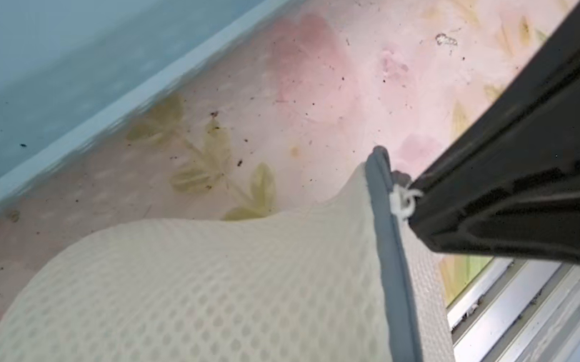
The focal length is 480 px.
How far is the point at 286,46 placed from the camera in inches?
11.42

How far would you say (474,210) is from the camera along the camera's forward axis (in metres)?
0.11

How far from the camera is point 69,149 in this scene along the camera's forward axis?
0.18 m

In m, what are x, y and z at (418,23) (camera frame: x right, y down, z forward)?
(0.089, -0.102, 0.317)

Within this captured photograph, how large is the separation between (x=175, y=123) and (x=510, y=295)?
24.4cm

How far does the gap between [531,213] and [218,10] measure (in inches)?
8.41

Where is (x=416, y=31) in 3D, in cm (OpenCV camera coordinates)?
(8.7, -9.6, 31.6)

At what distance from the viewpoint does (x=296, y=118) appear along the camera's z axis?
289 mm

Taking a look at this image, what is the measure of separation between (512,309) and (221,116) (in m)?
0.23

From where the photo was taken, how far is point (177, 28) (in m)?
0.27

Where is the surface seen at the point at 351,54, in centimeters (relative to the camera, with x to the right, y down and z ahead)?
(4.0, -7.6, 30.1)

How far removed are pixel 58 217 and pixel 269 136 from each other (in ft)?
0.36

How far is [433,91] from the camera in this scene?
31.6 cm

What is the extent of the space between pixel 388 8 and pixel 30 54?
0.671ft

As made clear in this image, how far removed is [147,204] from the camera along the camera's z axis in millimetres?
264

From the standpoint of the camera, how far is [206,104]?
27.5 centimetres

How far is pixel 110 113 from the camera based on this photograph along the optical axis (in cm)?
18.2
